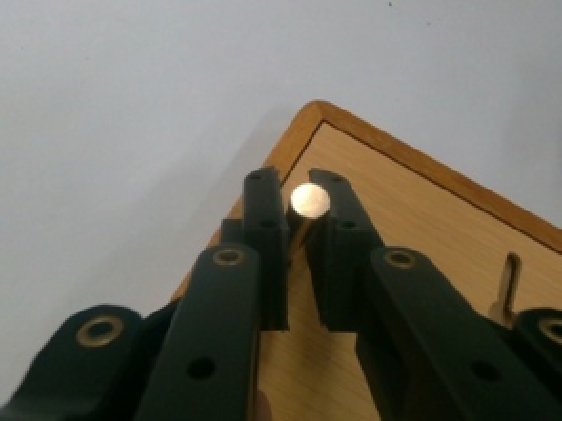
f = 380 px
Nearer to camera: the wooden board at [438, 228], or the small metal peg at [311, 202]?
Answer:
The nearer one is the small metal peg.
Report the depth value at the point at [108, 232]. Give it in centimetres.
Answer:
It's about 12.4 cm away.
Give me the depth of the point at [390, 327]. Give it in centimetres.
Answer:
It's 6.4 cm away.
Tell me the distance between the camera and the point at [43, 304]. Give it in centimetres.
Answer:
Looks like 11.1 cm.
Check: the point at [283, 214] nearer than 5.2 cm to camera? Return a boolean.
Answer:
False
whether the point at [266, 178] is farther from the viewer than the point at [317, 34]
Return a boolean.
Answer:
False
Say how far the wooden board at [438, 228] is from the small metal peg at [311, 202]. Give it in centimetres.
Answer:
Roughly 4.6 cm.
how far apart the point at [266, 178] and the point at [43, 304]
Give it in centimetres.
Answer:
roughly 7.7 cm
